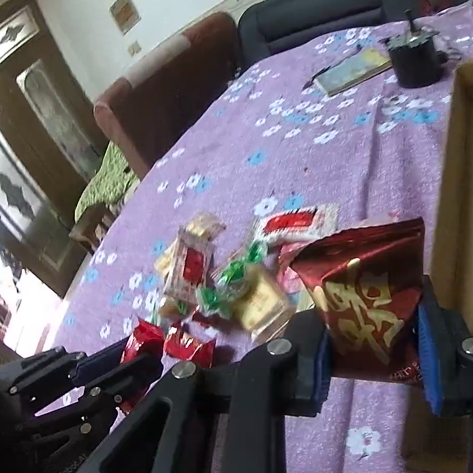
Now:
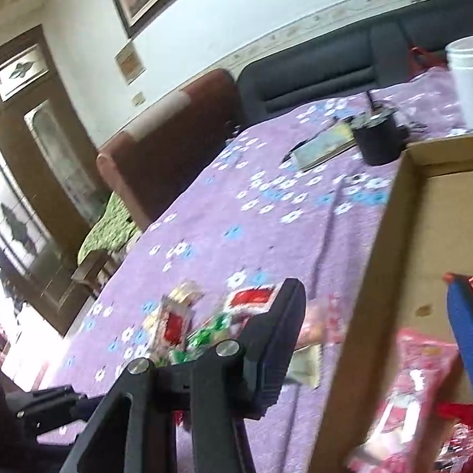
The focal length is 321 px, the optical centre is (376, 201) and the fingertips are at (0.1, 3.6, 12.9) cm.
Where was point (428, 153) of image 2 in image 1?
out of view
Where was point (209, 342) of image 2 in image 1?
[243, 275]
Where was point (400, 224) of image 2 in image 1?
[460, 141]
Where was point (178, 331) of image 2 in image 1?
[199, 268]
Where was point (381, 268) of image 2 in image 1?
[452, 179]
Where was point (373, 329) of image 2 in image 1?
[451, 246]
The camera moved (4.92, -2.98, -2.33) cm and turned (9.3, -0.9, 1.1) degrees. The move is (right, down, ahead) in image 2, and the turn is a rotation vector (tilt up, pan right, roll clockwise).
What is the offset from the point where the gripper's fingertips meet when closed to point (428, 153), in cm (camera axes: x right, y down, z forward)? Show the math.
Same point in image 1: out of view, so can't triangulate
Depth ~ 30.8 cm
Right of the camera = (x - centre x) * depth / focal length = (428 - 376) * 30.8 / 321 = 5.0 cm
Down from the camera = (y - centre y) * depth / focal length = (153 - 201) * 30.8 / 321 = -4.6 cm
Offset = (right, down, depth) - fingertips = (5.0, -4.6, 30.8) - (0.1, 3.6, 12.9) = (4.9, -8.2, 17.9) cm
If I closed now, would that point be between the fingertips? no
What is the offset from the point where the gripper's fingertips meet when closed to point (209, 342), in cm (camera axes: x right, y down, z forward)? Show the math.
Same point in image 1: (243, 275)
Lens distortion: too large to triangulate
Depth ~ 21.9 cm
Right of the camera ~ -13.7 cm
Down from the camera ~ 11.6 cm
Offset = (right, down, depth) - fingertips = (-13.7, 11.6, 21.9) - (0.1, 3.6, 12.9) = (-13.8, 8.0, 9.0) cm
If I closed now, would that point be between the fingertips? no
